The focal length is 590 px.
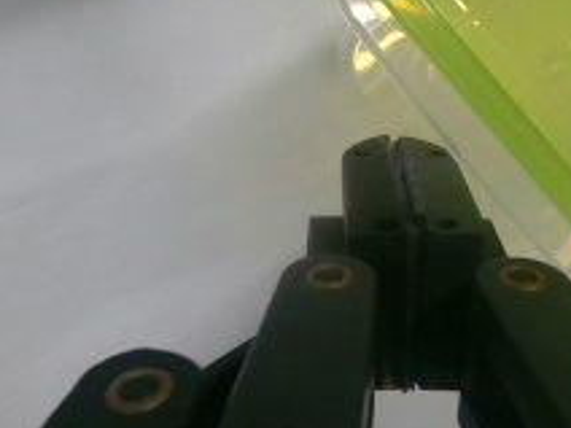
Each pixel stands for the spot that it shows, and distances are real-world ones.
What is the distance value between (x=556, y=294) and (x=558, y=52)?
0.385 ft

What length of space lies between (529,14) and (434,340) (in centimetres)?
12.0

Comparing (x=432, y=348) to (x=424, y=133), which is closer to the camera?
(x=432, y=348)

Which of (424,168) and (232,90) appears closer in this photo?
(424,168)

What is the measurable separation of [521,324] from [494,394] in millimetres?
11

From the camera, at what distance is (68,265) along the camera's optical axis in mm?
125

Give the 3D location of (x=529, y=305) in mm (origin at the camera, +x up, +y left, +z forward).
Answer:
(-11, -30, 70)

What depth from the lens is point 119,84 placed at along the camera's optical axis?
0.436 feet

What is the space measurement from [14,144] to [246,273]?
5.5 centimetres

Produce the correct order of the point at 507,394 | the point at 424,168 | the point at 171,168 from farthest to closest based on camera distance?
the point at 171,168
the point at 424,168
the point at 507,394

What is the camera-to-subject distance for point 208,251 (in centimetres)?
13.0

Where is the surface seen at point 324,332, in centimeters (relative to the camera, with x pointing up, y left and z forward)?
(-1.4, -0.5, 6.8)

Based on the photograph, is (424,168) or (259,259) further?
(259,259)

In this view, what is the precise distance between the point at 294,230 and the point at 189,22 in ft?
0.177

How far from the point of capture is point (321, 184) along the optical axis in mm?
138

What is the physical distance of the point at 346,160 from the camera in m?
0.111

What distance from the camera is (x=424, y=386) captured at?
87 mm

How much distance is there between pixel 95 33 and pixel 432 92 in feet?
0.265

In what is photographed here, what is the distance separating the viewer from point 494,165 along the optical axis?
0.486 ft

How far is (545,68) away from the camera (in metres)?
0.161

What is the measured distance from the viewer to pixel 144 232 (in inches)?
5.06

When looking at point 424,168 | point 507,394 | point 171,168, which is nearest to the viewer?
point 507,394

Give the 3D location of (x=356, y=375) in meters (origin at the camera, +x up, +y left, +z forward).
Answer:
(-0.017, -0.008, 0.061)
